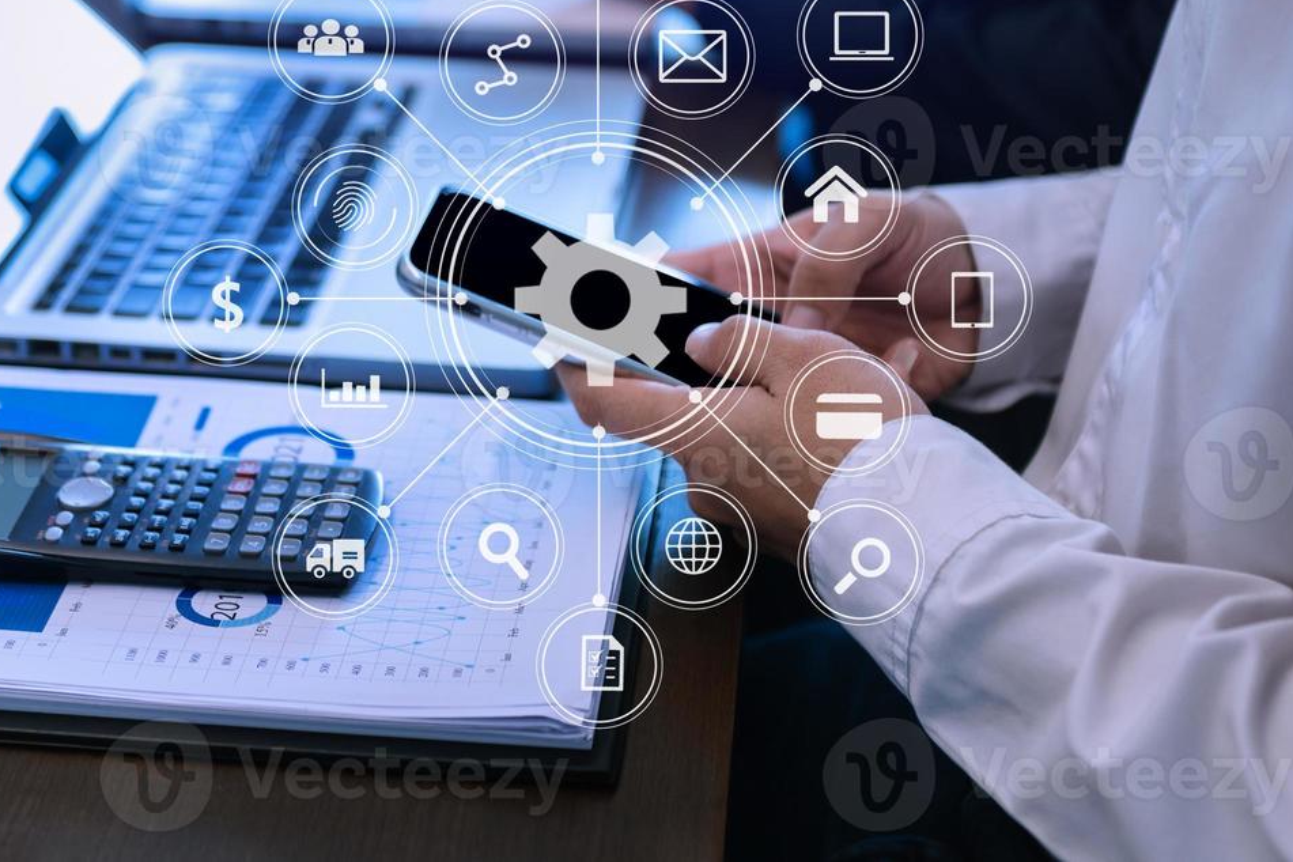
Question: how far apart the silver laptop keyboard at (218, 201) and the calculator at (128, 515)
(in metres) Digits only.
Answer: 0.182

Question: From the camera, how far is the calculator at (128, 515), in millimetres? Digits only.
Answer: 698

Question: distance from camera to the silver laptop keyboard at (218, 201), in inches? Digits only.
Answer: 33.4

